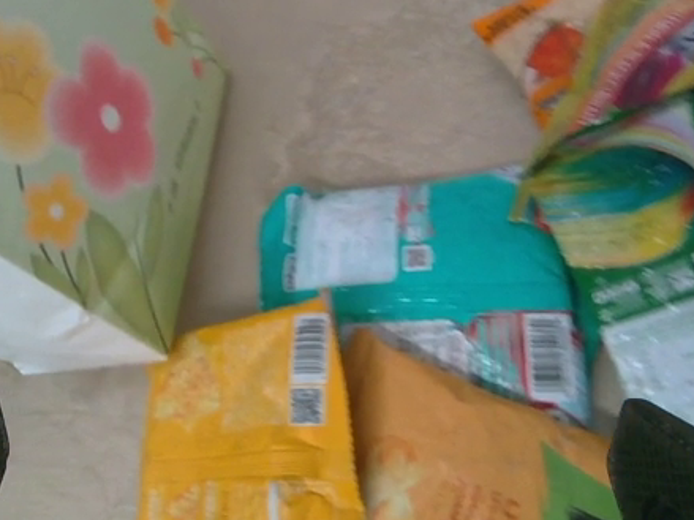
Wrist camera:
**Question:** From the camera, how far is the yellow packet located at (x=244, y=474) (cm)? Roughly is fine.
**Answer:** 27 cm

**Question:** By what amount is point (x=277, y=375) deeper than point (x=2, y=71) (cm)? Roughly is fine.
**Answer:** 5 cm

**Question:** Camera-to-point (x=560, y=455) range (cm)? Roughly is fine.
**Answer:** 25 cm

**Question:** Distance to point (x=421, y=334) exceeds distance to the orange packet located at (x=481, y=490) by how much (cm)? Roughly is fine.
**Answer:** 4 cm

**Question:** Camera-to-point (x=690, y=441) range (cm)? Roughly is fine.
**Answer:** 8 cm

